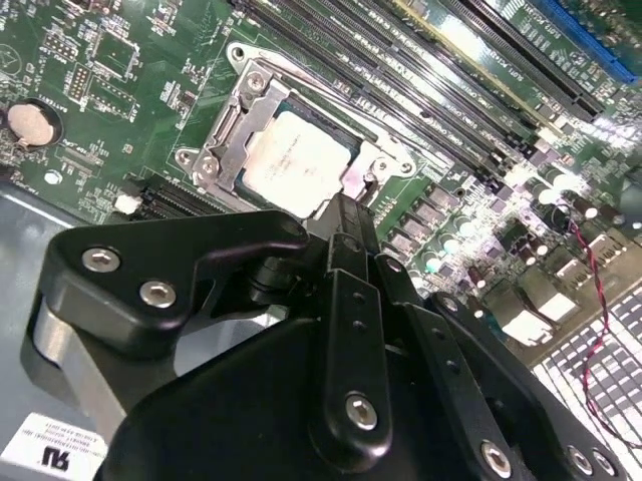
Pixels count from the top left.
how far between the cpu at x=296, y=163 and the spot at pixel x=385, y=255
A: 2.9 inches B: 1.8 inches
A

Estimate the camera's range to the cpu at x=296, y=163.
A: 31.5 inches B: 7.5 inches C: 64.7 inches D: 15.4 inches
B

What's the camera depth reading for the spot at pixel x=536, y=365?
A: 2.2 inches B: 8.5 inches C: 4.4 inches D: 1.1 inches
B

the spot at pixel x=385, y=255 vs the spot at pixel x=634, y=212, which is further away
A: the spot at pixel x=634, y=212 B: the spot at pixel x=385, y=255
A

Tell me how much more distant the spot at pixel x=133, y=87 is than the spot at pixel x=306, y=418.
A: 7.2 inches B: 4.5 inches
B

